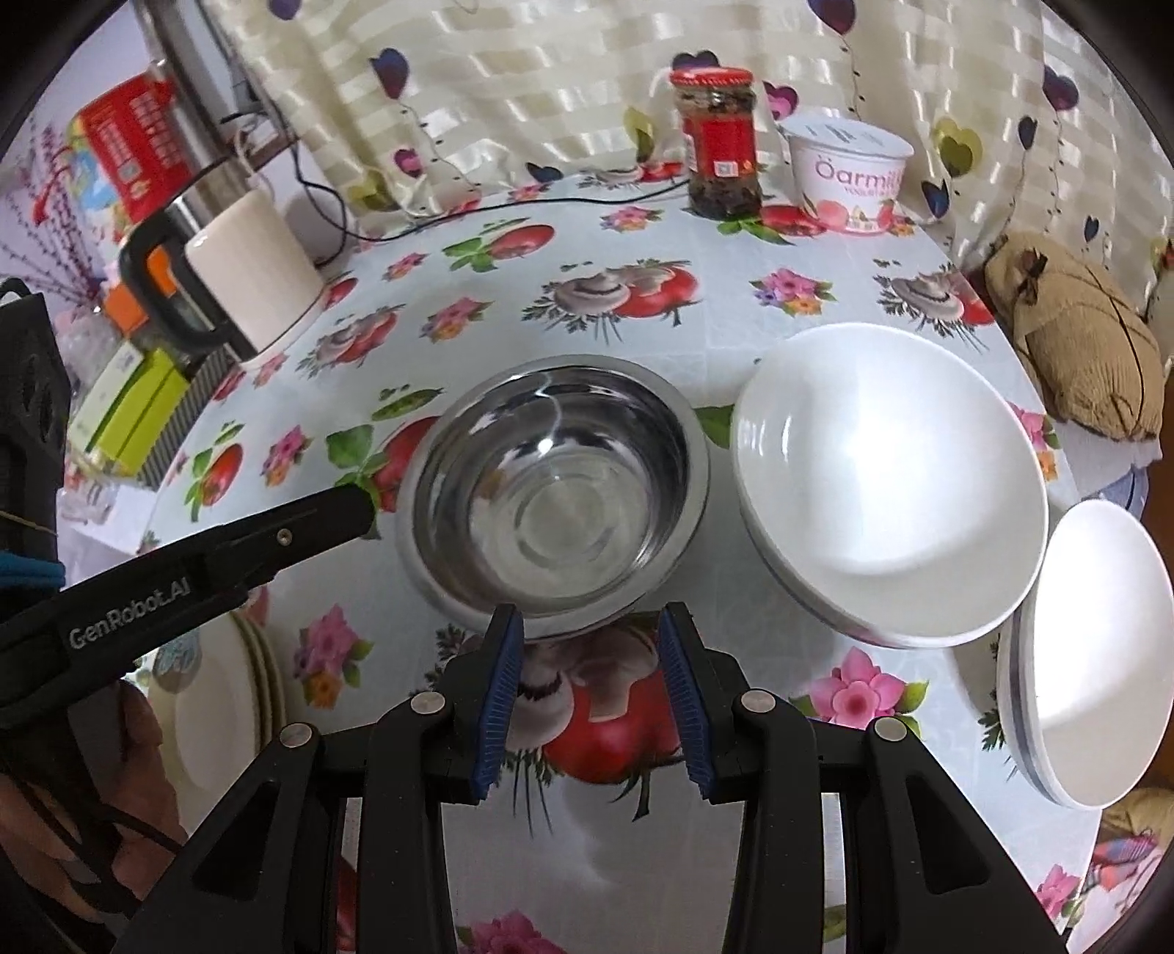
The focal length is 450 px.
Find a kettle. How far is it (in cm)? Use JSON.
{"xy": [246, 273], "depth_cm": 32.1}
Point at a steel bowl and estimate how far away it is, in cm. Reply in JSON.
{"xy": [556, 494], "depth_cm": 20.5}
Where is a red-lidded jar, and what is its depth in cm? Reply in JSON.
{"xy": [727, 157], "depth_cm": 26.2}
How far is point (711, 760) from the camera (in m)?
0.068
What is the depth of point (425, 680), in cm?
18.1
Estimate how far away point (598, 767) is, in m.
0.148
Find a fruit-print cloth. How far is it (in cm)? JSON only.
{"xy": [438, 310], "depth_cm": 33.3}
